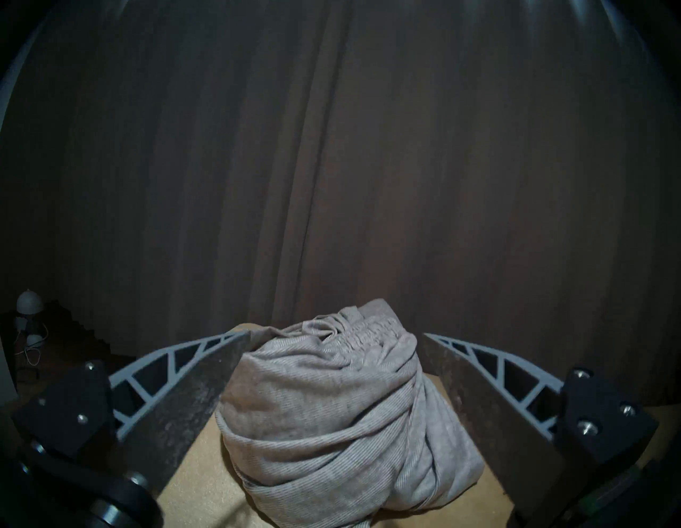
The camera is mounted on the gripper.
Q: How far from the camera would you say point (x=396, y=460) is? In millimetres, please. Leave out the unit.
A: 147
Q: How far away from the viewer does the drawstring at (x=328, y=326) sit? In millimetres, please. Leave out the unit.
A: 287
Q: Please tell me whether point (x=143, y=62) or point (x=436, y=400) is farther from the camera.
A: point (x=143, y=62)
Q: Estimate how far from the lens point (x=180, y=294) is. In millimetres, please. Leave out the unit.
A: 1062
Q: Which one is less deep in the scene, point (x=372, y=130) or point (x=162, y=331)?
A: point (x=372, y=130)
Q: Checking: how far is point (x=94, y=124) from my camera right now? In millimetres, please. Leave out the unit.
A: 1191
